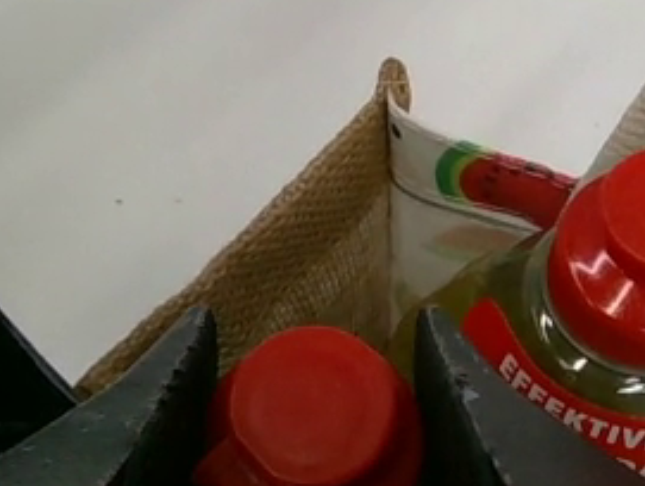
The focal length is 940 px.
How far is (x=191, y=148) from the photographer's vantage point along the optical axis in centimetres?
38.6

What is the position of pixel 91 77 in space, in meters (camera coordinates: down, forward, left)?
(-0.073, 0.408, 0.101)

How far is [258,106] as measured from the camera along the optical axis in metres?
0.396

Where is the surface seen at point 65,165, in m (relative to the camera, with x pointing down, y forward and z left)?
(-0.032, 0.385, 0.106)

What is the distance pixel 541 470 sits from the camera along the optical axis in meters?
0.086

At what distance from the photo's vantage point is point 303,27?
16.38 inches

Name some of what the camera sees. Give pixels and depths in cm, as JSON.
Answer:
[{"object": "yellow bottle", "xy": [624, 408], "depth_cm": 14.1}]

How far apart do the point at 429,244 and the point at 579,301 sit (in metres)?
0.077

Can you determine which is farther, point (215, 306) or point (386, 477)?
point (215, 306)

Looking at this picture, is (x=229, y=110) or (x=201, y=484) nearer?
(x=201, y=484)

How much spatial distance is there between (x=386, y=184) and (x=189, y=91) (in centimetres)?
21.7

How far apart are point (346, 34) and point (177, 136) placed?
0.293ft

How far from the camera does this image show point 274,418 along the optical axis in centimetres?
11.5

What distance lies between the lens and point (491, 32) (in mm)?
410

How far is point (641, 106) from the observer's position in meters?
0.138

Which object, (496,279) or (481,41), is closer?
(496,279)

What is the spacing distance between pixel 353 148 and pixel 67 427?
0.353 feet

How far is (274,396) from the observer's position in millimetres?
117
